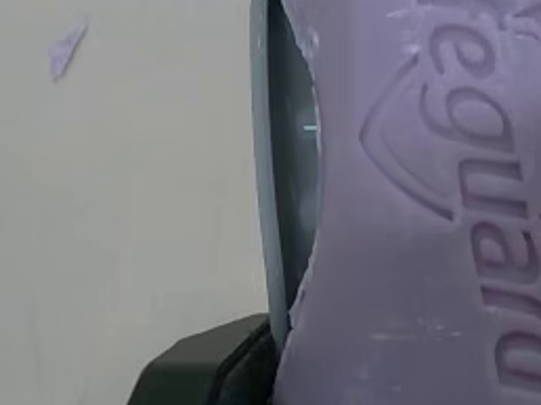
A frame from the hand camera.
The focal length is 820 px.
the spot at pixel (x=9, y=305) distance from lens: 14.0 cm
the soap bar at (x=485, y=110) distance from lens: 7.4 cm
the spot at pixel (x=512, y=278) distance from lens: 7.1 cm
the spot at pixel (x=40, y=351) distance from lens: 13.7 cm
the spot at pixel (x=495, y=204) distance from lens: 7.2 cm
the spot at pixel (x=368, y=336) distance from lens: 7.5 cm
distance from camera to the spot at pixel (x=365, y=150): 7.7 cm
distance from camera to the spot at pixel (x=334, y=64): 8.1 cm
